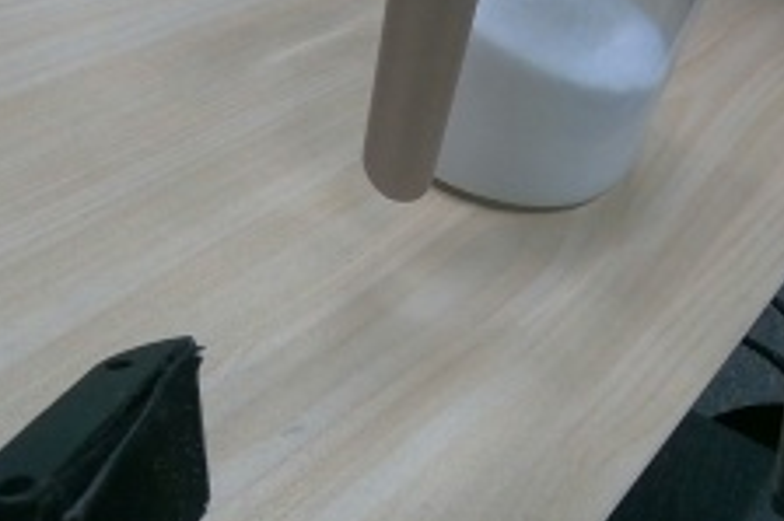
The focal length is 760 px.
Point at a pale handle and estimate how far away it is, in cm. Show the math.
Position in the image: (421, 103)
Opposite edges: (382, 30), (462, 54)
Span in pixels = √((462 − 382)² + (54 − 30)²) = 84 px
Actual span ≈ 1.7 cm
Distance from the camera = focal length × actual span / span in pixels = 760 × 1.7 / 84 = 15.4 cm
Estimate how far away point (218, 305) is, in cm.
17.2
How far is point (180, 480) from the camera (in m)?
0.088
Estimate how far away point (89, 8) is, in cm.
24.0
